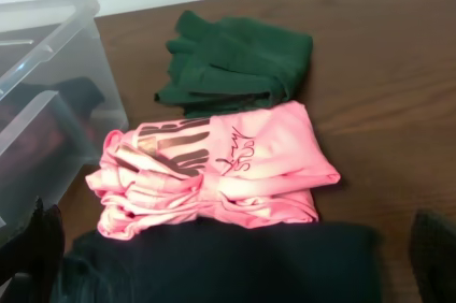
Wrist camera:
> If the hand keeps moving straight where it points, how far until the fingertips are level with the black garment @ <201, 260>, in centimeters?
9.0 cm from the fingertips.
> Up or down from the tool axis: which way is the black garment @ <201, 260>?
Move the gripper down.
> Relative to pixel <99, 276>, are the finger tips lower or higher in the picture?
The finger tips are higher in the picture.
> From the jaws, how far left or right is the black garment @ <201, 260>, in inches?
Probably 0.9 in to the left.
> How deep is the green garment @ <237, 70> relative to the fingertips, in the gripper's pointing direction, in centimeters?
Something like 24.3 cm.
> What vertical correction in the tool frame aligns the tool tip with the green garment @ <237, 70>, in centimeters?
The gripper should go 3.3 cm down.
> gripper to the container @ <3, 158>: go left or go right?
The answer is left.
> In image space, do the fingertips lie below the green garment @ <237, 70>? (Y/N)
Y.
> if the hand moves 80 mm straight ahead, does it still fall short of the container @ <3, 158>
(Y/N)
Y
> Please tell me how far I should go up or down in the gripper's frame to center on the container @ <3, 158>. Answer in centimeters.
Shift 5.7 cm down.
